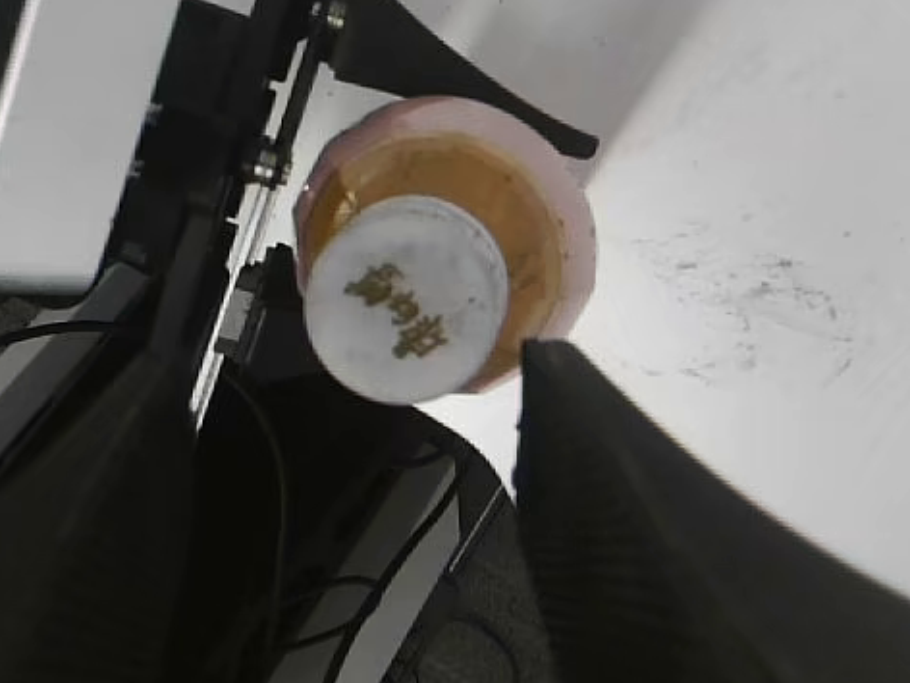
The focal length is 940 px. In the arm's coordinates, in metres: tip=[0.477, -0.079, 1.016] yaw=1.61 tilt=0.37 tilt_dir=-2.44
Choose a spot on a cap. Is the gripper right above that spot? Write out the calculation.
Cap: at (403, 296)
Spot straight below the gripper: (386, 368)
Error right in the image ≈ 0.002 m
Error up in the image ≈ 0.011 m
Image right, in the arm's axes = (cos(yaw), sin(yaw)) = (cos(1.61), sin(1.61)) = (-0.039, 0.999)
Image up, in the arm's axes = (-sin(yaw), cos(yaw)) = (-0.999, -0.039)
Move = error right × image right + error up × image up = 0.002 × (-0.039, 0.999) + 0.011 × (-0.999, -0.039) = (-0.011, 0.002) m
Goal = tip + move = (0.477, -0.079) + (-0.011, 0.002) = (0.466, -0.077) m
Length of the move = √((-0.011)² + 0.002²) = 0.011 m
Lined up (within 0.02 m)? 0.011 < 0.02, so yes
